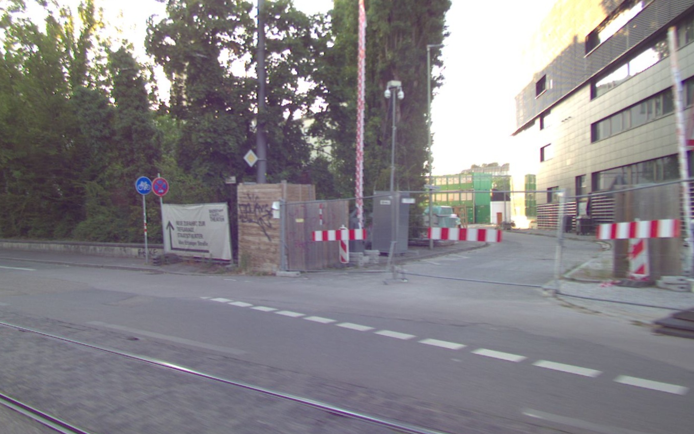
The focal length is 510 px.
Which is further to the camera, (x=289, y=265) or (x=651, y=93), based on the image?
(x=651, y=93)

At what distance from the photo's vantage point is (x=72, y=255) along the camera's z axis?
22.1m

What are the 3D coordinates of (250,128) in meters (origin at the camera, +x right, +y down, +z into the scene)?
(-3.64, -3.22, 18.73)

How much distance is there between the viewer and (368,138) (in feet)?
57.8

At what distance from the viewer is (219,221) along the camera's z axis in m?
15.3

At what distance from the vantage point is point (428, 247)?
24.3 metres

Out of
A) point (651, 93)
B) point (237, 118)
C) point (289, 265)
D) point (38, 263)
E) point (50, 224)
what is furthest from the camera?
point (651, 93)

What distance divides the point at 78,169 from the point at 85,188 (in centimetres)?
416

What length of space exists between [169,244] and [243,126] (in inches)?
184

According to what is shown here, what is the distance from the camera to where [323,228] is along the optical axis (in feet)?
49.6

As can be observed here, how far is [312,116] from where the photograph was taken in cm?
1893

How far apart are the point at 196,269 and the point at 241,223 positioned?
2.27 meters

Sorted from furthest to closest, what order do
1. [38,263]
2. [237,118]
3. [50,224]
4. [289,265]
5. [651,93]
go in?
1. [651,93]
2. [50,224]
3. [38,263]
4. [237,118]
5. [289,265]

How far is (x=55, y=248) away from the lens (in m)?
23.0

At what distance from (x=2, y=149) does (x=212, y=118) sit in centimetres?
1247

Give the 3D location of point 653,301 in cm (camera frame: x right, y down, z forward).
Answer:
(500, 135, 898)

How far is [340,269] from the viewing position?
15.1 meters

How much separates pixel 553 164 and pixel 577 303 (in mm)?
41590

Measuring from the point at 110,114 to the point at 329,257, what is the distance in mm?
12446

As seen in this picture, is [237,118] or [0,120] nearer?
[237,118]

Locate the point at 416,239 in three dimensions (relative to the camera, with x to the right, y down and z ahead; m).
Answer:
(3.22, 1.04, 24.67)

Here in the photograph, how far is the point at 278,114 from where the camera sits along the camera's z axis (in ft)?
55.2

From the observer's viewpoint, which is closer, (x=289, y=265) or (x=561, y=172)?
(x=289, y=265)
